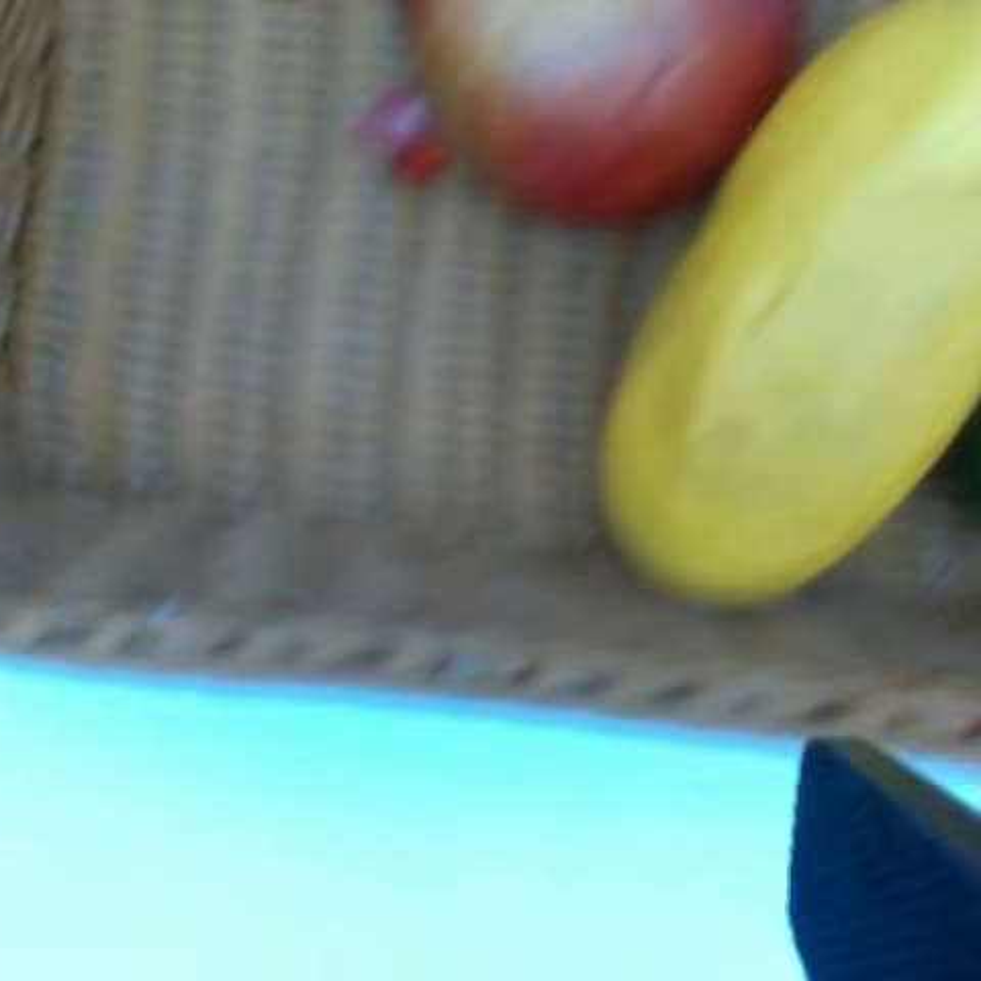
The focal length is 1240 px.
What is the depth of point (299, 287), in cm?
28.8
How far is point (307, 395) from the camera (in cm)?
28.5
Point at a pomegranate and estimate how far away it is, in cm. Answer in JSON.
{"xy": [605, 105], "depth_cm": 24.3}
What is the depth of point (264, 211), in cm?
28.9
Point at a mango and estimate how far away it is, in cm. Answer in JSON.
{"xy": [800, 350], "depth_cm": 22.2}
